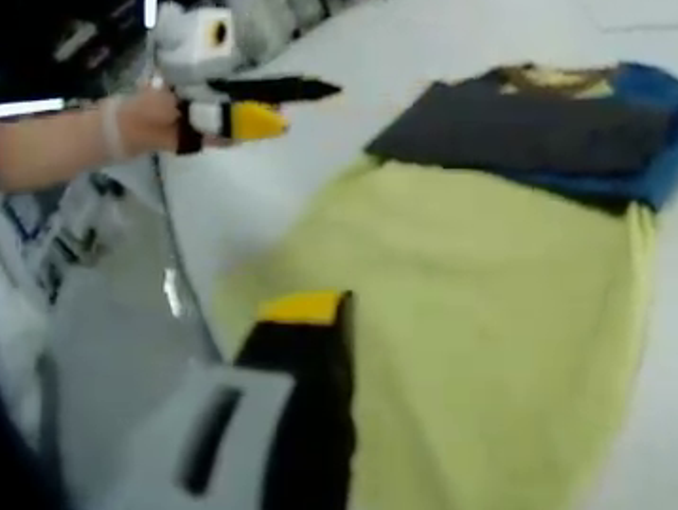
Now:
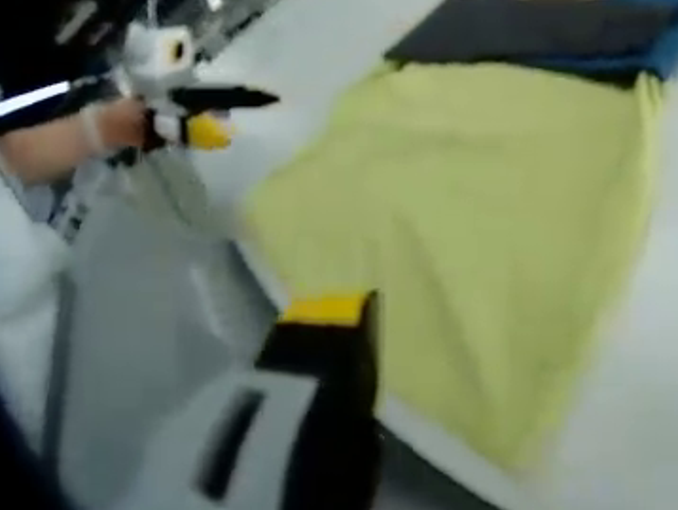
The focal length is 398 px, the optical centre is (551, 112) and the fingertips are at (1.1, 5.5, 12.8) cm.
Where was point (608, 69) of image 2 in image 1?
[597, 192]
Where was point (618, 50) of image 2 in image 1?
[608, 169]
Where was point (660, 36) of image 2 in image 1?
[654, 155]
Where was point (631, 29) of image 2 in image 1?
[622, 145]
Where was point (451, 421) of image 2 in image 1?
out of view
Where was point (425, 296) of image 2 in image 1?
[400, 427]
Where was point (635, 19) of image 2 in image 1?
[626, 134]
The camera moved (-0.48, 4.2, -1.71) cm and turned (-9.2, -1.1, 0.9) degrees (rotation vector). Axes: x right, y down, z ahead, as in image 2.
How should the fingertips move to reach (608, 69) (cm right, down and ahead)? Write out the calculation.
Same point in image 1: (597, 192)
Lens distortion: small
Corrected for the turn = (597, 192) rotated by (9.2, 1.1, -0.9) degrees = (605, 126)
Parallax in y = 126 - 69 = 57 px
Pixels from centre = 126 - 112 = 14 px
Depth = (focal length * move down - pixels from centre * move ahead) / parallax = (398 * 4.2 - 14 * (-1.71)) / 57 = (1671.6 - (-23.94)) / 57 = 1695.54 / 57 = 29.7 cm
Right of the camera = (x - centre x) * depth / focal length = (608 - 551) * 29.7 / 398 = 4.3 cm
Down from the camera = (y - centre y) * depth / focal length = (69 - 112) * 29.7 / 398 = -3.2 cm
Offset = (right, down, depth) - fingertips = (4.3, -3.2, 29.7) - (1.1, 5.5, 12.8) = (3.2, -8.7, 16.9) cm
Would closing now pinch that exact spot? no
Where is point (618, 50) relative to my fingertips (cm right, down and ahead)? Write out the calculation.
Same point in image 1: (608, 169)
Lens distortion: small
Corrected for the turn = (608, 169) rotated by (9.2, 1.1, -0.9) degrees = (616, 104)
Parallax in y = 104 - 50 = 54 px
Pixels from centre = 104 - 112 = -8 px
Depth = (focal length * move down - pixels from centre * move ahead) / parallax = (398 * 4.2 - (-8) * (-1.71)) / 54 = (1671.6 - 13.68) / 54 = 1657.92 / 54 = 30.7 cm
Right of the camera = (x - centre x) * depth / focal length = (618 - 551) * 30.7 / 398 = 5.2 cm
Down from the camera = (y - centre y) * depth / focal length = (50 - 112) * 30.7 / 398 = -4.8 cm
Offset = (right, down, depth) - fingertips = (5.2, -4.8, 30.7) - (1.1, 5.5, 12.8) = (4.1, -10.3, 17.9) cm
Would closing now pinch that exact spot? no
